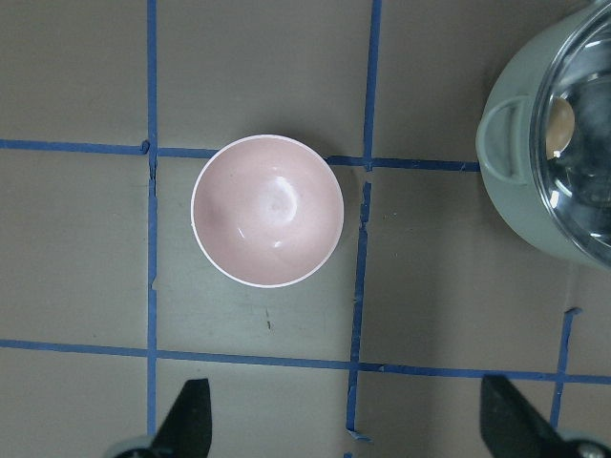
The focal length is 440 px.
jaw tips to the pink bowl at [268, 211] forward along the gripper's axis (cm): 33.1
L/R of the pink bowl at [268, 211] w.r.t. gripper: left
